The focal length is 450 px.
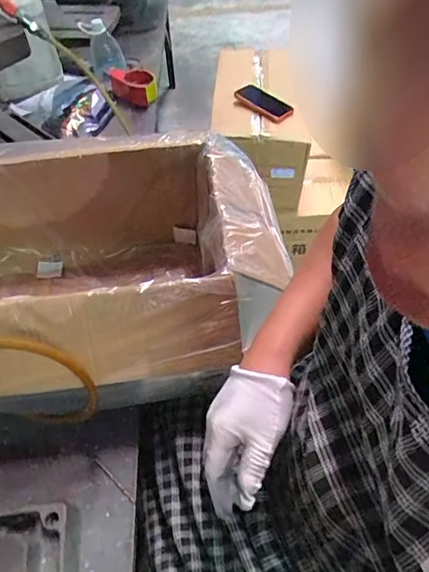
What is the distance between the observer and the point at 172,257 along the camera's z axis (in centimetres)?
81.9

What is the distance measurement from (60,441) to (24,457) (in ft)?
0.169

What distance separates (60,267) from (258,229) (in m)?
0.409

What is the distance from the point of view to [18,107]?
41.80 inches

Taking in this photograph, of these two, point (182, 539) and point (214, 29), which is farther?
point (214, 29)

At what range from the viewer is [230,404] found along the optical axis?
412mm

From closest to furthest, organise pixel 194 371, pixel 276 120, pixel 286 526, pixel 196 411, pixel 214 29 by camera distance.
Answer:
pixel 286 526 → pixel 194 371 → pixel 196 411 → pixel 276 120 → pixel 214 29

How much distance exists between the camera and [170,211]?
31.00 inches

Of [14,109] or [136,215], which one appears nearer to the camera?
[136,215]

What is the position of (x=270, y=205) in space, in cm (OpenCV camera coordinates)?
(8.6, -12.4, 68.9)

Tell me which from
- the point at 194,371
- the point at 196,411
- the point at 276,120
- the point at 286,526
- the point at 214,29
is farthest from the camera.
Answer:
the point at 214,29

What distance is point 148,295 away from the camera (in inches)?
21.00

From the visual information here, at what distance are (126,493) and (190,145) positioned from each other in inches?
19.76

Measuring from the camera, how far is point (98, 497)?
60.3 centimetres

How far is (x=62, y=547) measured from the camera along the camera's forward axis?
0.521 meters

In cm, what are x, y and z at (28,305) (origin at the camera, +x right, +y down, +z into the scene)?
(-22.4, 2.3, 54.0)

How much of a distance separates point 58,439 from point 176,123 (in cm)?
175.6

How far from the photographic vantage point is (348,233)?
32.3 cm

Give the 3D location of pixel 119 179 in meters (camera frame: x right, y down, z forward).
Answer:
(-0.148, -0.167, 0.702)

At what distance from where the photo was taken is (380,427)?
0.905 feet

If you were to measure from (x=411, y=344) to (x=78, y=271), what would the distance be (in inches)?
27.78

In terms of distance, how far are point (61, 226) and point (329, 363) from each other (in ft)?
1.864
